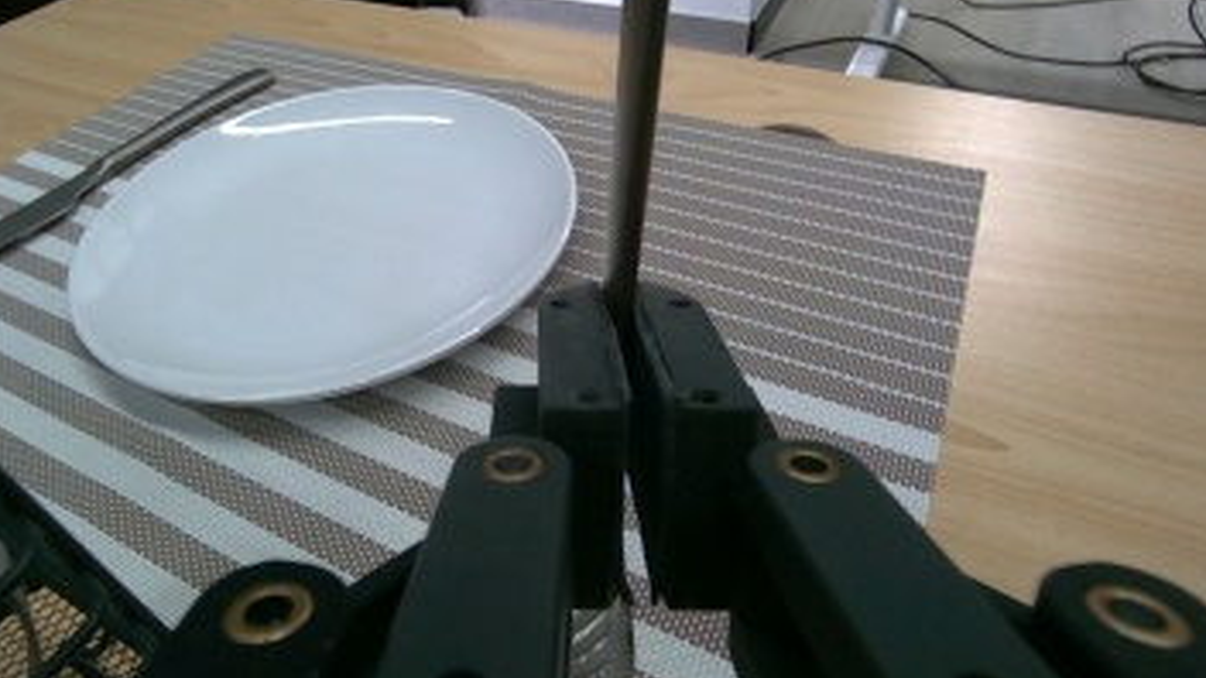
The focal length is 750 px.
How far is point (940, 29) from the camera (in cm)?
165.0
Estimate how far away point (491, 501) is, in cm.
6.5
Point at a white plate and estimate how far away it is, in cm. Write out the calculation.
Location: (320, 237)
Edges: (77, 325), (571, 160)
Size in pixels = sqrt((571 - 77)^2 + (325 - 160)^2) = 521 px
Actual size: about 19.6 cm
Depth = focal length * actual size / size in pixels = 750 * 19.6 / 521 = 28.2 cm
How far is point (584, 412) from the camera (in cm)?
7.7
